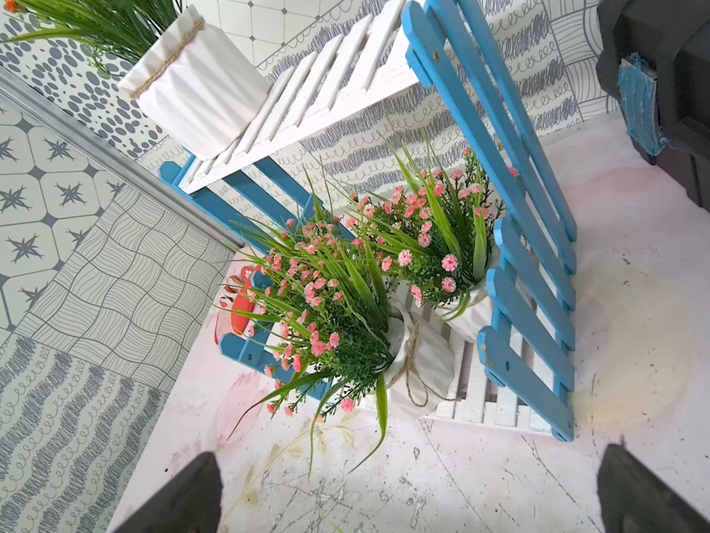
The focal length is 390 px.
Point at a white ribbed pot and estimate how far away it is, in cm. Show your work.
Pixel: (193, 83)
Opposite edges: (163, 127), (235, 46)
Apparent span = √((235 − 163)² + (127 − 46)²) = 108 px
Actual span ≈ 8.3 cm
Distance = focal length × actual span ÷ apparent span = 390 × 8.3 ÷ 108 = 30.0 cm
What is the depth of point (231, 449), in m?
0.559
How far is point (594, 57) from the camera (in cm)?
45.5
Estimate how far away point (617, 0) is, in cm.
30.4
